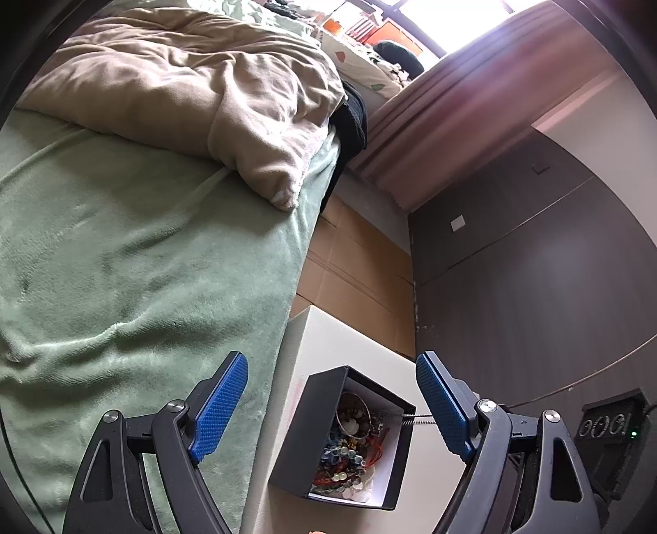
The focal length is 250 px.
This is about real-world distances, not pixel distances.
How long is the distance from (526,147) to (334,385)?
1668 millimetres

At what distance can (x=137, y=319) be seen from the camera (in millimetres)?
160

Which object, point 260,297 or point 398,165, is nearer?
point 260,297

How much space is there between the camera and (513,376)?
2.177 feet

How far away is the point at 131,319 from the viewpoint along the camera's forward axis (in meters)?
0.158

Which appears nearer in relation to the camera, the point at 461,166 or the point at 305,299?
the point at 305,299

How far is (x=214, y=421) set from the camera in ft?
0.251

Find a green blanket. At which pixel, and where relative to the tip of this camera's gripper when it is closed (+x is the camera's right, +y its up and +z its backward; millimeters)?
[123,255], offset (-185, 62, -39)

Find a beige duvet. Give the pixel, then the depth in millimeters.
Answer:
(197, 103), 203 millimeters

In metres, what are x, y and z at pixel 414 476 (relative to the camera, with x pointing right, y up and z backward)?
(0.115, -0.263, -0.261)

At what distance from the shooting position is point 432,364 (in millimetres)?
102

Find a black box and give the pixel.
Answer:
(345, 440)

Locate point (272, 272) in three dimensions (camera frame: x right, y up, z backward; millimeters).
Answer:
(-64, 14, -274)

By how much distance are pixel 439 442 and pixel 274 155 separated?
0.481 metres

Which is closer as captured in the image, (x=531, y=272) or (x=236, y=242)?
(x=236, y=242)

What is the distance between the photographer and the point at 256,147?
257 mm

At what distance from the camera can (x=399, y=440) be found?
21.6cm

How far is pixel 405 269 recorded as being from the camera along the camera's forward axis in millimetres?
1395

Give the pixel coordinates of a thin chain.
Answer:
[415,419]

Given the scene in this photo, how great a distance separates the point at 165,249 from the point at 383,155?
1.469 m

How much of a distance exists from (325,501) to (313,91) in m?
0.674

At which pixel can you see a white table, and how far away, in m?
[341, 341], 0.293 m
